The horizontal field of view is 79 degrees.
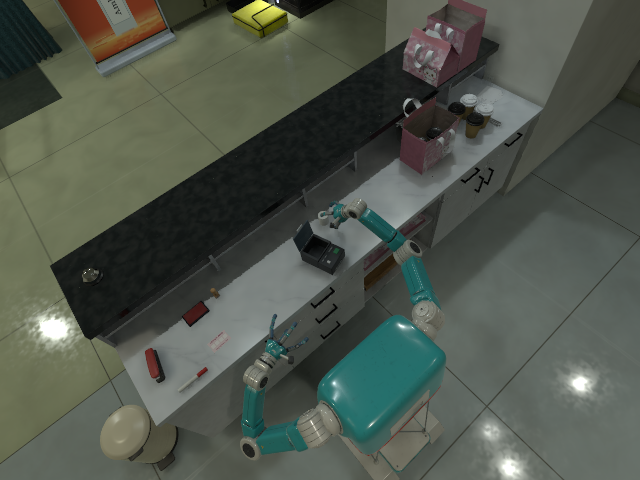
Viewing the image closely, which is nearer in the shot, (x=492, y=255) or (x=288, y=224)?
(x=288, y=224)

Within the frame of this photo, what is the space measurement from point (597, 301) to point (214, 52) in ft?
13.996

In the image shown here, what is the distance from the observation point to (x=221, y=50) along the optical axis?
4.348 m

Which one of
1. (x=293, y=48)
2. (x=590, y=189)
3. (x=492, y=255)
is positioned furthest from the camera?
(x=293, y=48)

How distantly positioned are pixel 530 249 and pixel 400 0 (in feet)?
6.116

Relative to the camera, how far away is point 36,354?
260.4 centimetres

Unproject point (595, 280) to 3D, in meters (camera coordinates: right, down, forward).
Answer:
(1.749, 0.257, 2.471)

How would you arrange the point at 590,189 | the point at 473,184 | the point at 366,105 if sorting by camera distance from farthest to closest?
the point at 590,189
the point at 473,184
the point at 366,105

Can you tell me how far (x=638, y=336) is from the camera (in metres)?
2.264

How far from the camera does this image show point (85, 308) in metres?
1.557

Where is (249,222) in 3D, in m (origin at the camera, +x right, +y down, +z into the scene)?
(-0.310, -0.077, 1.714)

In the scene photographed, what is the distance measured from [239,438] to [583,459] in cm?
180.4

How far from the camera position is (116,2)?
4.008 meters

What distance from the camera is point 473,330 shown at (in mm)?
2383

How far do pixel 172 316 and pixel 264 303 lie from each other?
42.3cm

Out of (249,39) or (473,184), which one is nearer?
(473,184)

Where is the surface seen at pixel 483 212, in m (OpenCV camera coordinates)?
(1.190, -0.200, 2.834)

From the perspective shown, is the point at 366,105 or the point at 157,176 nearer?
the point at 366,105

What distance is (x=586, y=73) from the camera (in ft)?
7.687

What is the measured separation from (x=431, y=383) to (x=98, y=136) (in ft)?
12.525

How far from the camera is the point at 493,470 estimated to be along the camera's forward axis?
1990mm

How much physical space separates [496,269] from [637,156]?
5.051 feet

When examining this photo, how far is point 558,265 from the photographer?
8.373 ft
